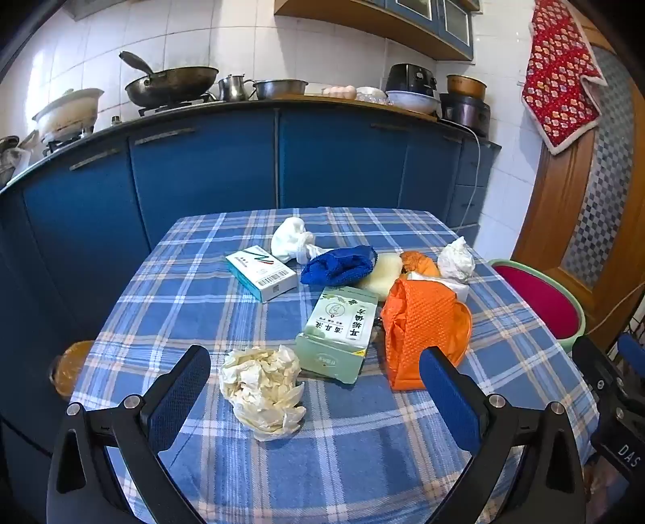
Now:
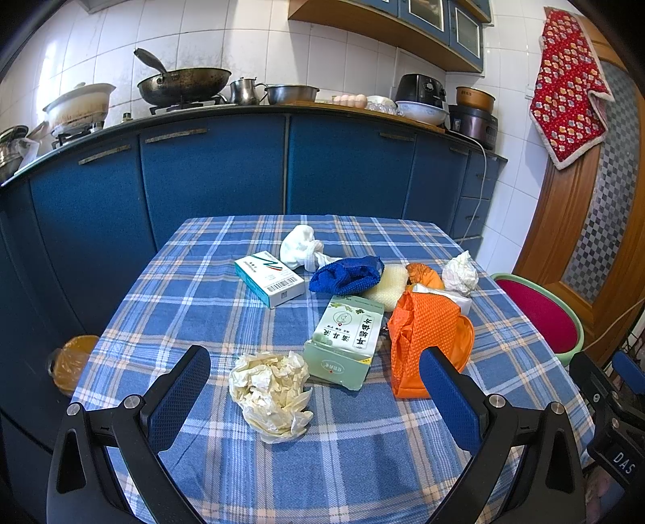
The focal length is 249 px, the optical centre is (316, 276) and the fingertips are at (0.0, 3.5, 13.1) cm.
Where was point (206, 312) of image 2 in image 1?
[198, 310]
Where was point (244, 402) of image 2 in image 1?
[234, 399]
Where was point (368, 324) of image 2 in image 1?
[361, 315]
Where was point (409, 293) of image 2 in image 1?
[401, 281]
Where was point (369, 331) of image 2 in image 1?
[363, 321]
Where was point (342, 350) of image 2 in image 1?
[335, 342]
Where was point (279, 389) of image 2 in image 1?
[269, 384]
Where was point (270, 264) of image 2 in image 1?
[262, 258]
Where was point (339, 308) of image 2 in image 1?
[331, 299]
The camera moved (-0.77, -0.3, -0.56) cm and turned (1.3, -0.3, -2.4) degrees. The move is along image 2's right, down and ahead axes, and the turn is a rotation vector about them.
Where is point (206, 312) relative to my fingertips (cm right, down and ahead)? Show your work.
Match in image 1: (198, 310)
Lens distortion: small
Without the rotation = (198, 310) rotated by (-1.3, 0.3, 2.4) degrees = (198, 311)
Disparity in x = 198 − 206 = -8 px, too small to triangulate
Estimated depth ≈ 26.0 cm
Right of the camera ≈ -12.5 cm
Down from the camera ≈ 4.1 cm
From the fingertips = (right, down, depth) − fingertips = (-12.5, 4.1, 26.0) − (0.0, 3.5, 13.1) = (-12.5, 0.6, 12.9) cm
Between the fingers? no
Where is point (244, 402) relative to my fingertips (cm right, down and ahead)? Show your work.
Match in image 1: (234, 399)
Lens distortion: too large to triangulate
Estimated depth ≈ 14.6 cm
Right of the camera ≈ -4.8 cm
Down from the camera ≈ 8.5 cm
From the fingertips = (right, down, depth) − fingertips = (-4.8, 8.5, 14.6) − (0.0, 3.5, 13.1) = (-4.8, 5.0, 1.5) cm
Between the fingers? no
